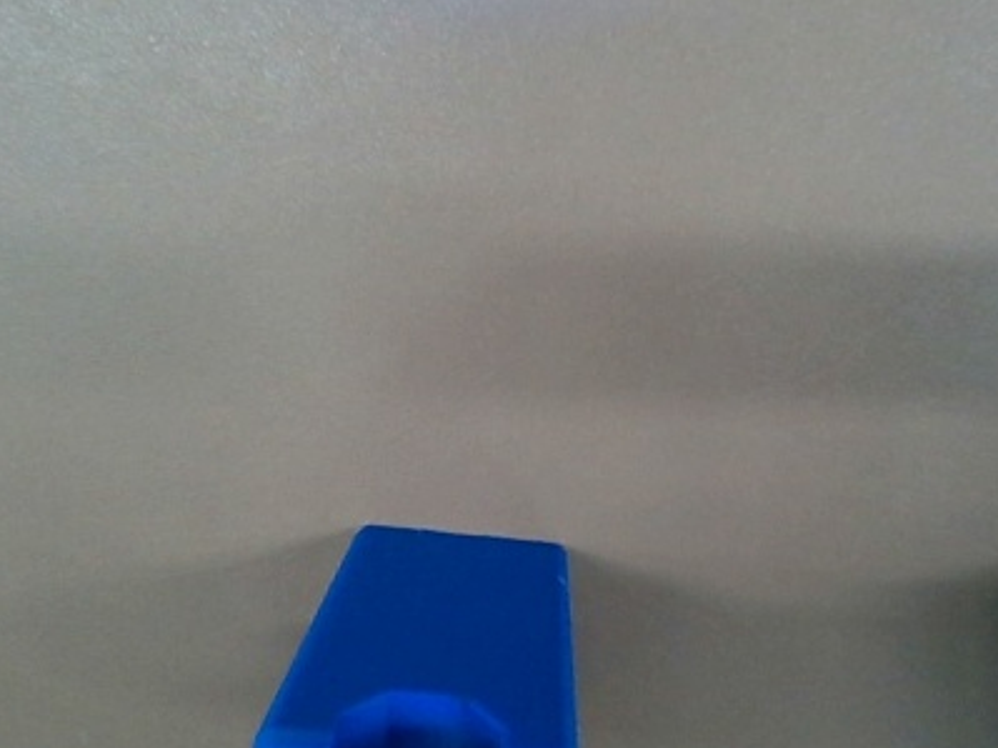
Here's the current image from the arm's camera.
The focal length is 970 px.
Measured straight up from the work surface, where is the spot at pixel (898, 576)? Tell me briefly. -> Its height is 0 mm.
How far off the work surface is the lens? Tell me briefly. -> It's 198 mm up.
